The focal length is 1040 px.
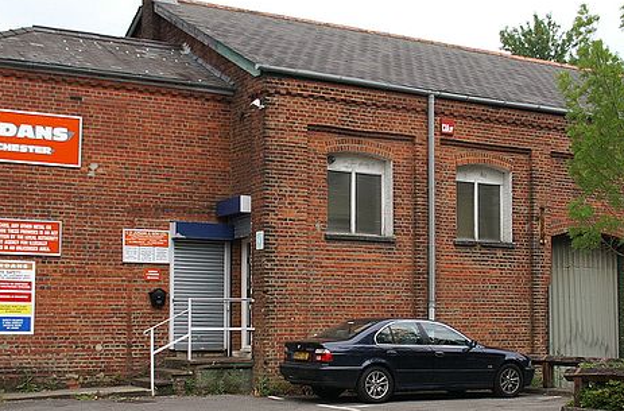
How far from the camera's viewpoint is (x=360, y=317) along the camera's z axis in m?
20.2

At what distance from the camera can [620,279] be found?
24.1 m

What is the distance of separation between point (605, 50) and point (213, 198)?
804cm

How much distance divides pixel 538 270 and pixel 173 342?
26.7 feet

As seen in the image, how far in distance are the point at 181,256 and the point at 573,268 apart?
9.07 metres

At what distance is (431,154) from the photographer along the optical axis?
21.0 metres

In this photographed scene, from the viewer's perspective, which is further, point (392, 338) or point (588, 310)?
point (588, 310)

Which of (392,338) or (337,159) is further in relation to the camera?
(337,159)

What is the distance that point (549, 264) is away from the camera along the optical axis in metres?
22.6

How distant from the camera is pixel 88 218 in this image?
752 inches

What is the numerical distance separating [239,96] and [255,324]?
451 centimetres

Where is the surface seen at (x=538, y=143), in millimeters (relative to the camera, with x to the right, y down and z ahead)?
(4932, -1350, 22597)

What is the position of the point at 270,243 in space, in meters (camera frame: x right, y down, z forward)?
(-0.77, 0.70, 19.20)

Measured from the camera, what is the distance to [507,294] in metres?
22.0

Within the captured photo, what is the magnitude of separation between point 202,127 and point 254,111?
4.09ft

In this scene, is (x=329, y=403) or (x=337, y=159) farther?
(x=337, y=159)

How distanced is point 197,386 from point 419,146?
6.66m

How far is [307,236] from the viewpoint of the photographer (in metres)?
19.7

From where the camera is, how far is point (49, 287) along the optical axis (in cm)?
1863

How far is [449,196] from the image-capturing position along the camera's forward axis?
21408 mm

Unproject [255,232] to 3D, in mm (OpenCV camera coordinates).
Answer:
(-1057, 506, 19478)
